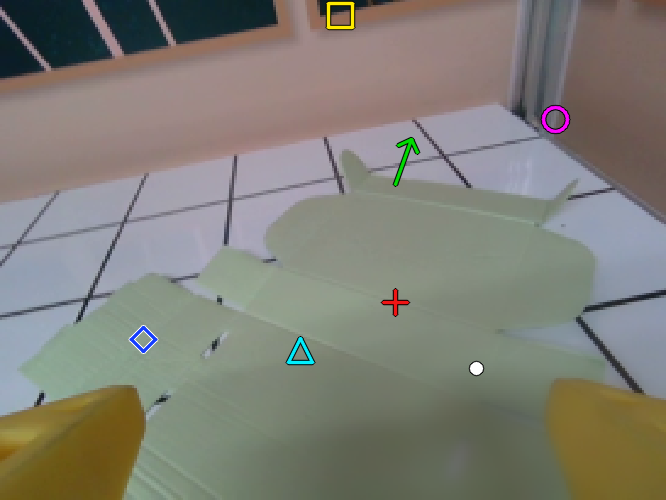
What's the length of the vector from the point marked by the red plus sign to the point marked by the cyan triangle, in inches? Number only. 2.5
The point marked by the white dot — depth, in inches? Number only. 8.1
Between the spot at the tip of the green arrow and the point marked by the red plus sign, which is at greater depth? spot at the tip of the green arrow
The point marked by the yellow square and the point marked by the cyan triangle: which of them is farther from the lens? point marked by the yellow square
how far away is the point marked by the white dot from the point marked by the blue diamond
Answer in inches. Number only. 7.8
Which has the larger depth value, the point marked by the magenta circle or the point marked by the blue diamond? point marked by the magenta circle
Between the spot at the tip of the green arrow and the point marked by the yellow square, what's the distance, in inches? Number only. 5.7
